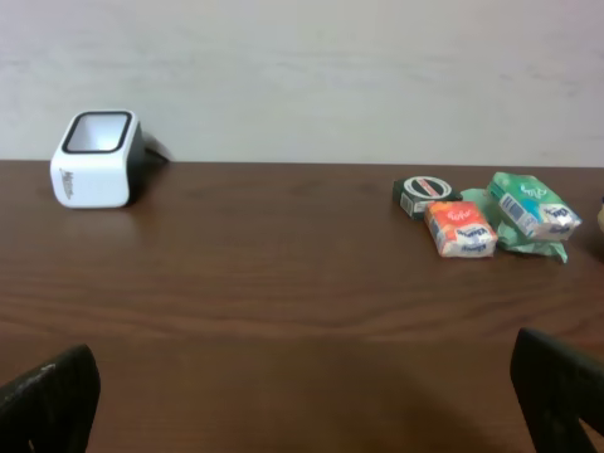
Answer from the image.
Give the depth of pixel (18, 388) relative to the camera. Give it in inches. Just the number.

2.8

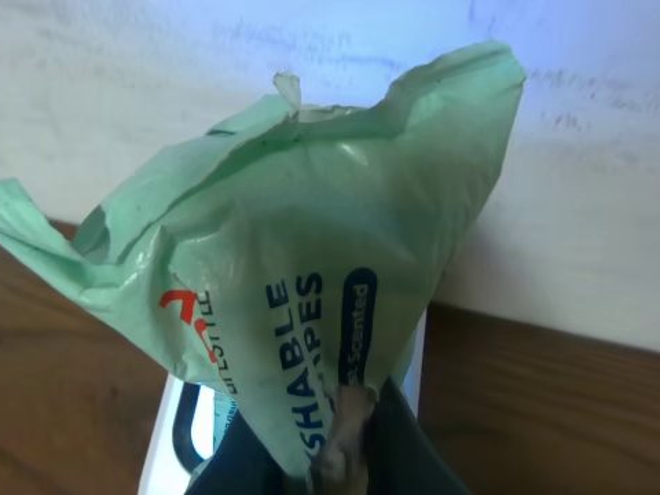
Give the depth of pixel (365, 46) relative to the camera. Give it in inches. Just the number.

6.5

